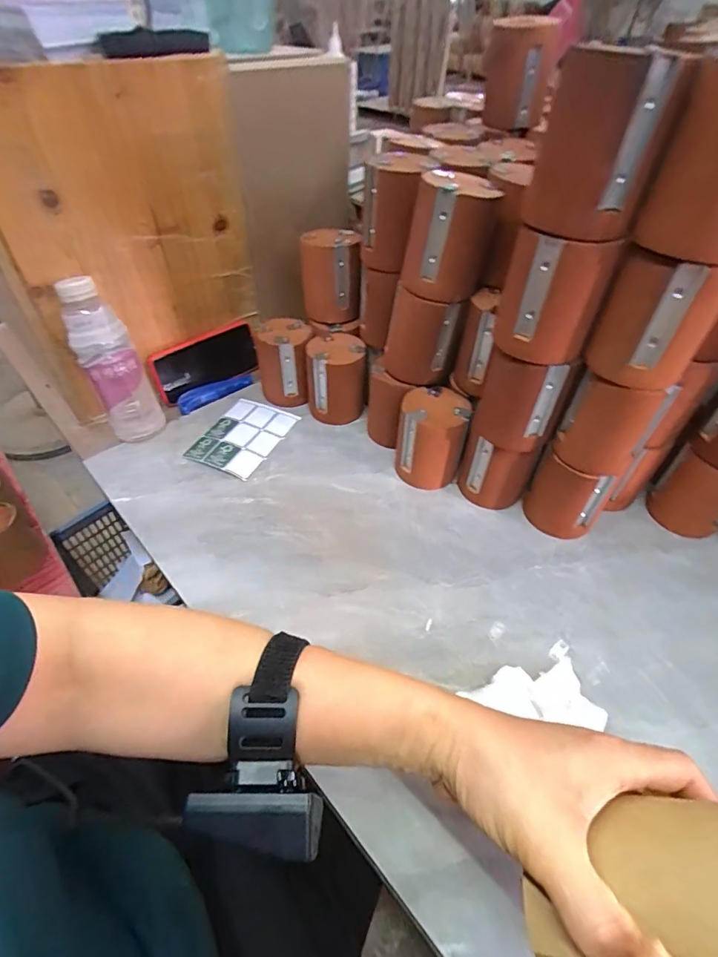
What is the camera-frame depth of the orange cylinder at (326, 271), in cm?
63.7
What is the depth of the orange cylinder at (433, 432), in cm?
56.2
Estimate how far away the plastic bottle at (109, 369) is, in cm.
57.4
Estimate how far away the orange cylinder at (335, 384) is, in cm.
64.2
